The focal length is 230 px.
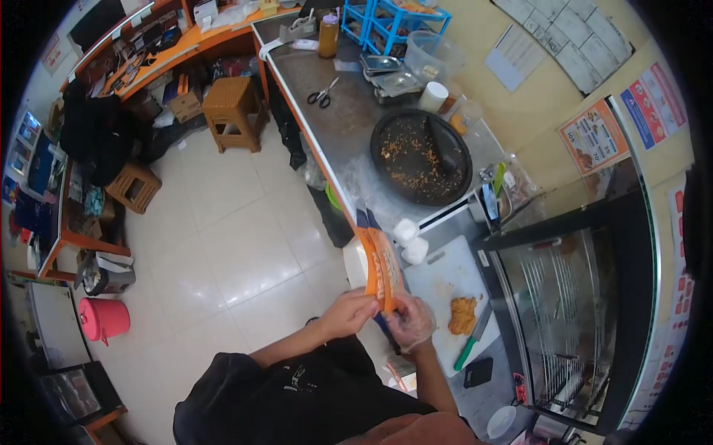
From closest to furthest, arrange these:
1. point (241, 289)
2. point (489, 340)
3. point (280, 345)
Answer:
1. point (280, 345)
2. point (489, 340)
3. point (241, 289)

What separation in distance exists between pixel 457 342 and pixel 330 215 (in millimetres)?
1010

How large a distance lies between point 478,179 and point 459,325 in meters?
0.561

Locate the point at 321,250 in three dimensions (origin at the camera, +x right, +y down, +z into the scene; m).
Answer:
(-0.193, 0.196, 1.476)

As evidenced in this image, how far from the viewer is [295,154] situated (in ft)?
4.680

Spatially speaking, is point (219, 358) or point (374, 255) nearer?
point (374, 255)

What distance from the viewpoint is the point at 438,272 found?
71.4 cm

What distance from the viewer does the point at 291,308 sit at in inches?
57.52

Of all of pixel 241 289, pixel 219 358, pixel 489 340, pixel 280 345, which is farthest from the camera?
pixel 241 289

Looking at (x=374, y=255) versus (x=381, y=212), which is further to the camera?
(x=381, y=212)

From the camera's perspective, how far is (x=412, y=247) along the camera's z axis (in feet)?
2.195

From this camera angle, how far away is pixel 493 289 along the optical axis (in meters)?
0.660

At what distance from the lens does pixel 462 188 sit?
2.340ft

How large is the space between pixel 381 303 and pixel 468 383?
602 millimetres

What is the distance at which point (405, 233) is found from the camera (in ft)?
2.170

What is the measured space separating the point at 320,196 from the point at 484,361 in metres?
1.213

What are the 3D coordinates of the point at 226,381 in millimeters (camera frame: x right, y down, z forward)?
(-567, 730, 730)

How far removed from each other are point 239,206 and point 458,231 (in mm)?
1418

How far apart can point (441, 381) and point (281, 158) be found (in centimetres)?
149.9

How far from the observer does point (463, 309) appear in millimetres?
640

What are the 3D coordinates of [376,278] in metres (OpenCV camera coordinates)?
(0.046, 0.109, 0.423)

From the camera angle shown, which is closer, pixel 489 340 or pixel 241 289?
pixel 489 340

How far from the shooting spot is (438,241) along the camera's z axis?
2.438 feet
